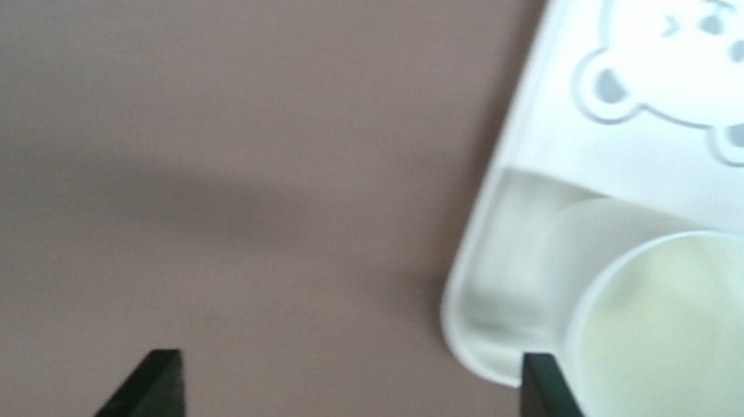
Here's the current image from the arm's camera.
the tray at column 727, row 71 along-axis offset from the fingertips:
11 centimetres
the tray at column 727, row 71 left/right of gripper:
Right
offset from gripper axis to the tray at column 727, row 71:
Right 15 centimetres, up 8 centimetres
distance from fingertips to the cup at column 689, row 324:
18 centimetres
